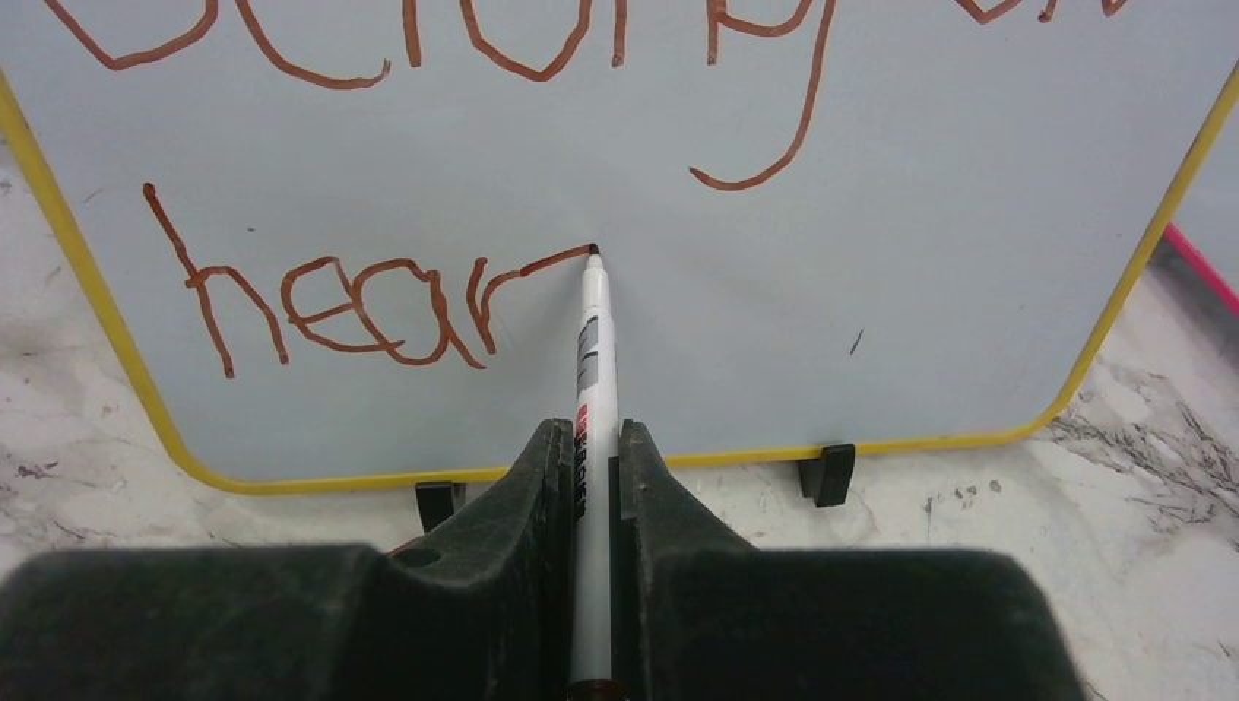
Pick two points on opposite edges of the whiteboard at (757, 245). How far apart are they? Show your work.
Actual size ≈ 34.6 cm
Edge pixels: (65, 245), (1147, 245)
Size in the image = 1147 - 65 = 1082 px
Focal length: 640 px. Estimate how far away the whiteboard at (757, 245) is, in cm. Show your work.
Depth = focal length * actual size / size in the image = 640 * 34.6 / 1082 = 20.5 cm
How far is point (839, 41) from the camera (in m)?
0.171
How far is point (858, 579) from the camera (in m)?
0.032
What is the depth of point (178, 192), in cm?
17.4
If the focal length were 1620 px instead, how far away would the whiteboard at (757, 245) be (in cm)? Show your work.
Depth = focal length * actual size / size in the image = 1620 * 34.6 / 1082 = 51.8 cm
